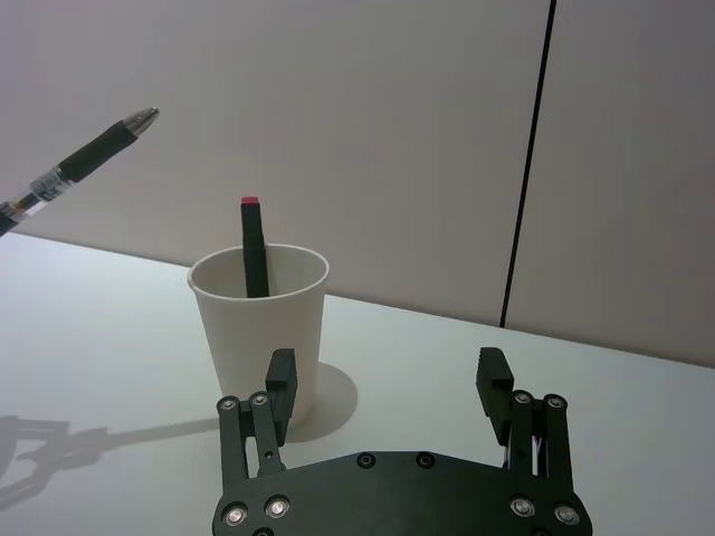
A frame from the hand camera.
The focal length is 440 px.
Query: How far away does the pen holder at (x=260, y=324) sit from the point where this was shot?
Result: Around 24.8 cm.
Query: depth from camera for the point at (x=509, y=410)
Result: Around 14.4 cm.
Query: Measure the pen holder at (x=260, y=324) to the point at (x=258, y=354), straight line.
Result: Around 2.2 cm.
Query: Give an estimate of the distance between the point at (x=520, y=29) and the point at (x=171, y=275).
Result: Around 45.5 cm.
Query: what is distance of the point at (x=253, y=488) to the camera
Result: Around 11.0 cm.
